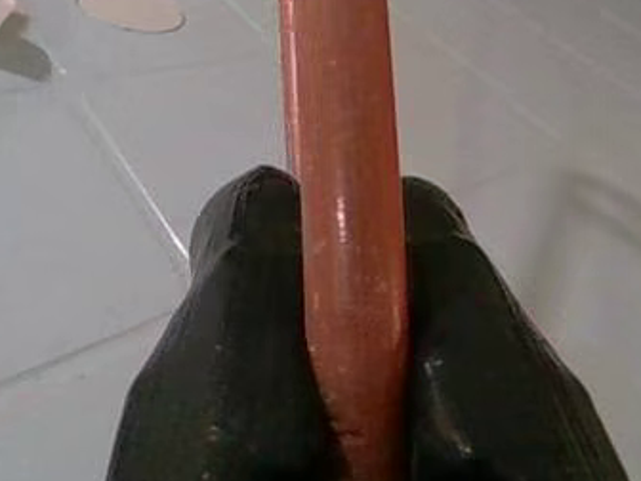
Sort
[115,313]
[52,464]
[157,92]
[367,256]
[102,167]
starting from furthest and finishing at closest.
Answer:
[157,92] → [102,167] → [115,313] → [52,464] → [367,256]

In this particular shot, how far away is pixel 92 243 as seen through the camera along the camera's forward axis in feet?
0.71

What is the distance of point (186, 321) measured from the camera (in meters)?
0.07

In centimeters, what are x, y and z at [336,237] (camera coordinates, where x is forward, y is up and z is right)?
(6.7, 0.0, 0.1)

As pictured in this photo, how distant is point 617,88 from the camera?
18.48 inches

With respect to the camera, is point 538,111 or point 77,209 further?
point 538,111

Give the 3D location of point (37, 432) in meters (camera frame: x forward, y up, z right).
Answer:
(0.165, -0.041, -0.060)

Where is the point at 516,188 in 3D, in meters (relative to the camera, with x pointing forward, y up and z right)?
(0.325, 0.022, 0.080)

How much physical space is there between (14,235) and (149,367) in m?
0.16

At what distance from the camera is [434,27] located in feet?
1.49

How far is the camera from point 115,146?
257 millimetres

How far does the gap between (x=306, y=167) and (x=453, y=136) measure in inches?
11.20

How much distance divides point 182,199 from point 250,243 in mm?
177

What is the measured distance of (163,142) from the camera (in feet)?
0.88

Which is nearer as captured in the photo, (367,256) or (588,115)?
(367,256)

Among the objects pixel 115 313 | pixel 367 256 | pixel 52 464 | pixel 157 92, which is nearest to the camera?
pixel 367 256

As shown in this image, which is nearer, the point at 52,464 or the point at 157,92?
the point at 52,464

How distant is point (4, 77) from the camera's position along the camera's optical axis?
26.7 centimetres

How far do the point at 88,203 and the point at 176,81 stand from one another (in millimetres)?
92

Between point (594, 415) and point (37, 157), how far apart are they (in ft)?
0.69

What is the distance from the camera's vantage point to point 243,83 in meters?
0.32

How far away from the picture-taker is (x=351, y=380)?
0.209 feet

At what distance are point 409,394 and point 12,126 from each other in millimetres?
215
